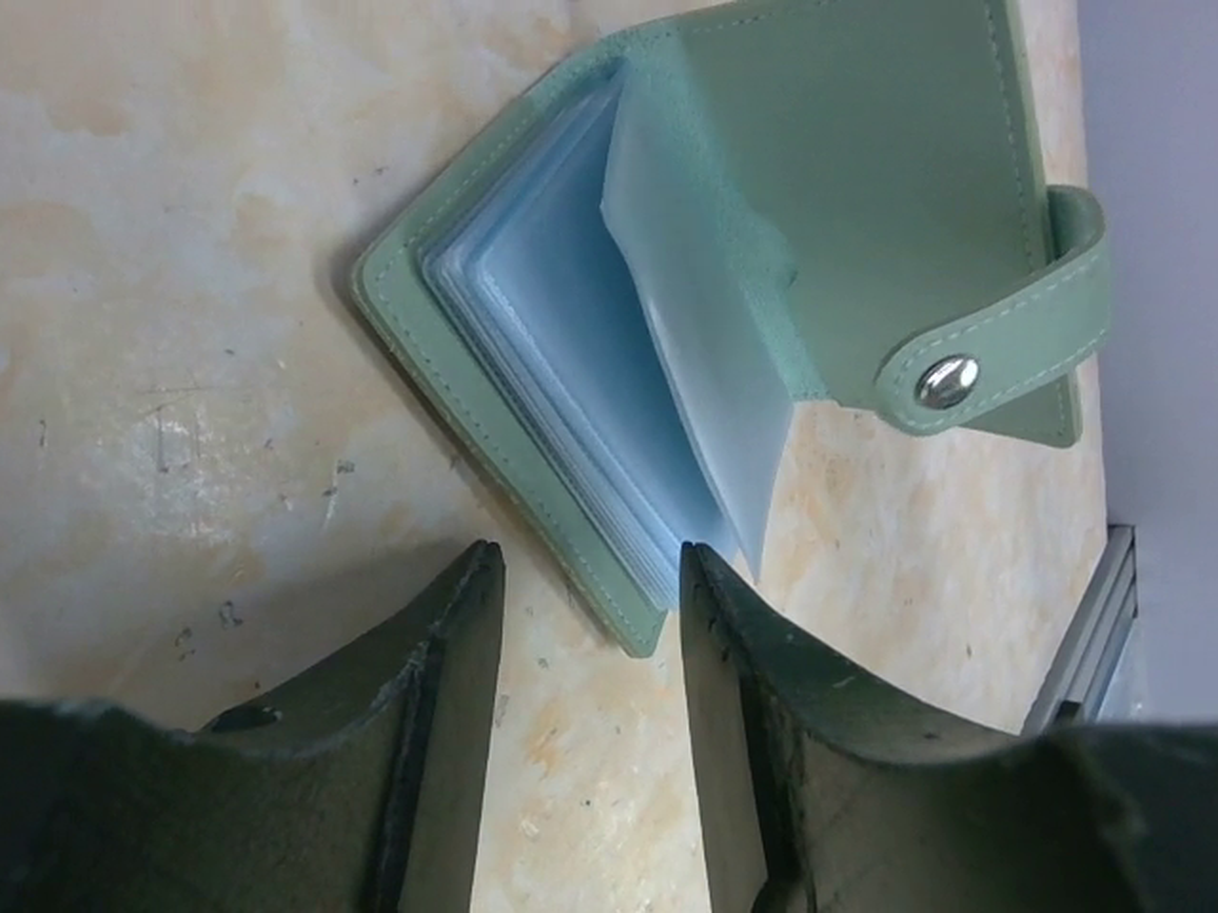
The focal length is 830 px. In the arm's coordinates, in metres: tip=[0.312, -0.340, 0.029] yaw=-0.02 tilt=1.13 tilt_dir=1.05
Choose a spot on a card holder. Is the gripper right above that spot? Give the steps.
Card holder: pixel (868, 271)
Where the gripper would land: (537, 559)
Error right in the image ≈ 0.049 m
Error up in the image ≈ 0.058 m
Image right, in the arm's axes = (cos(yaw), sin(yaw)) = (cos(-0.02), sin(-0.02)) = (1.000, -0.020)
Image up, in the arm's axes = (-sin(yaw), cos(yaw)) = (0.020, 1.000)
Move = error right × image right + error up × image up = 0.049 × (1.000, -0.020) + 0.058 × (0.020, 1.000) = (0.050, 0.057) m
Goal = tip + move = (0.312, -0.340) + (0.050, 0.057) = (0.362, -0.283) m
Length of the move = √(0.050² + 0.057²) = 0.076 m
Lined up (within 0.02 m)? 0.076 ≥ 0.02, so no
